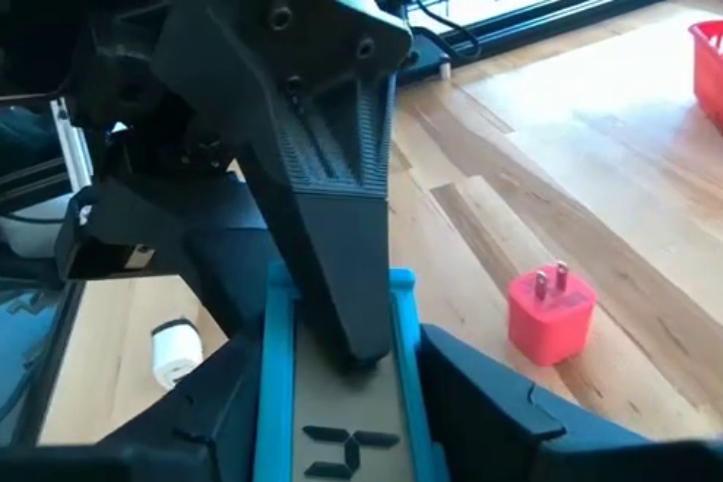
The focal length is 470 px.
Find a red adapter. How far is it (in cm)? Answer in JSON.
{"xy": [549, 305], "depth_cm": 23.7}
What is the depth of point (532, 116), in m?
0.44
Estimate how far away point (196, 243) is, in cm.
12.5
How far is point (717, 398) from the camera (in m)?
0.22
